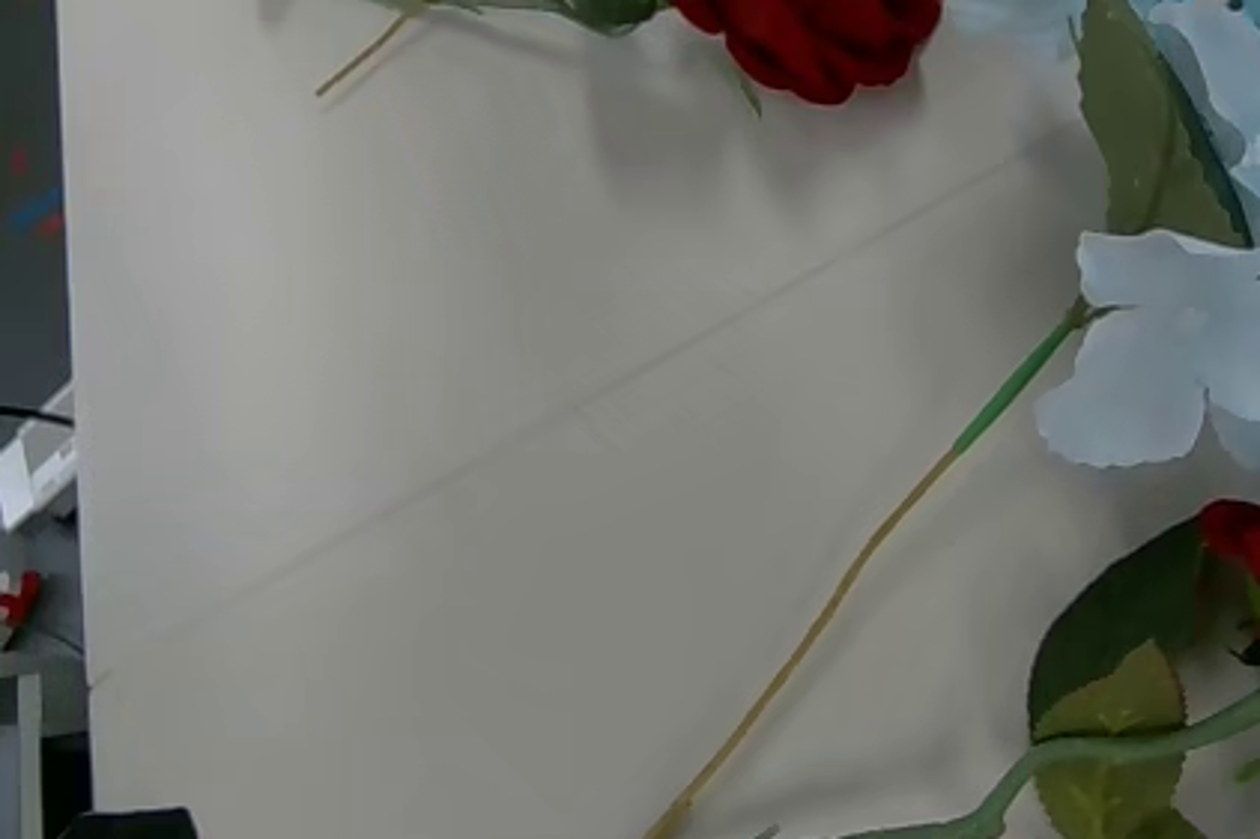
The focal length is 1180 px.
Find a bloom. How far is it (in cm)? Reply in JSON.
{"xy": [1165, 335], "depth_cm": 22.8}
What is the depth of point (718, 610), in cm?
33.8
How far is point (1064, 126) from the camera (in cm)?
34.6
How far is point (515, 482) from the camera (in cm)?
38.5
